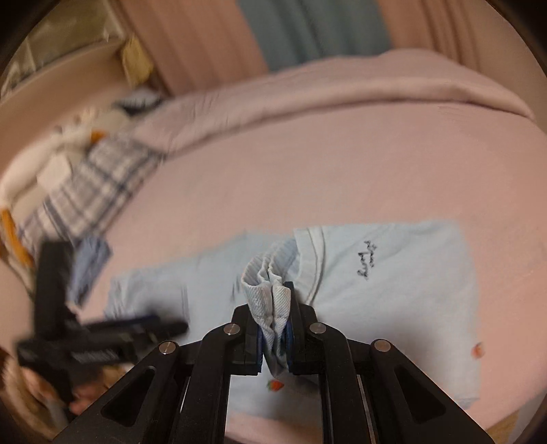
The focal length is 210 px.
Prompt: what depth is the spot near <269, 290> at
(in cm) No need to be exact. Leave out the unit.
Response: 10

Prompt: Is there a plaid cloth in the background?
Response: Yes, there is a plaid cloth on the left in the background.

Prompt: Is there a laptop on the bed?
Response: No, there is no laptop on the bed.

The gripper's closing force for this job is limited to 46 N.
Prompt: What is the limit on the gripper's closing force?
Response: 46 N

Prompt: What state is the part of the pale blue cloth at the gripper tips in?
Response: Bunched up

